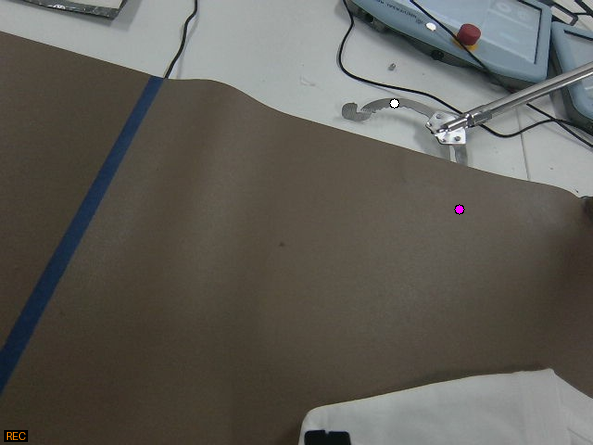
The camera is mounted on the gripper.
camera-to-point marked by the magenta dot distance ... 33cm
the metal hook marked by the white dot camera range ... 51cm
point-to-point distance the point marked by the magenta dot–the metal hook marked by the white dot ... 23cm
